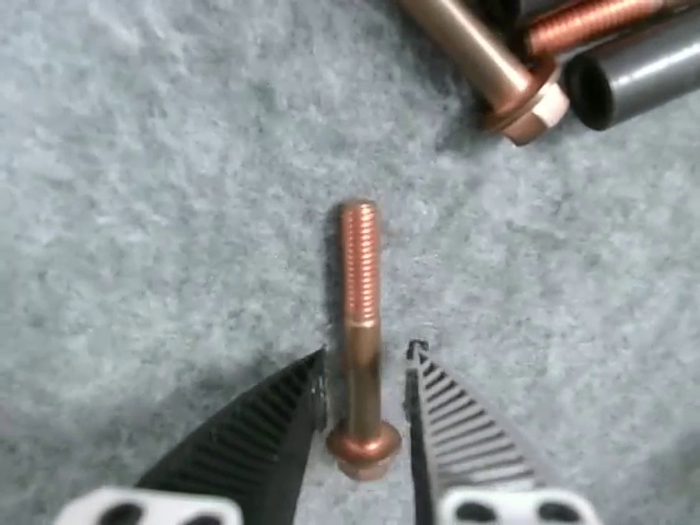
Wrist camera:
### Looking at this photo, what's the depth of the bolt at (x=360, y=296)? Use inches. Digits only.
4.7

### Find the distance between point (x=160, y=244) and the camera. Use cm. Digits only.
11.9

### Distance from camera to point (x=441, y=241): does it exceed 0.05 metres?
Yes.

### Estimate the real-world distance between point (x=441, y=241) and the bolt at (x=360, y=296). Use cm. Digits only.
2.6

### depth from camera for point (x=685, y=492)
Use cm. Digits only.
18.2

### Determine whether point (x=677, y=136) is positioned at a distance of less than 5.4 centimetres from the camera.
No.

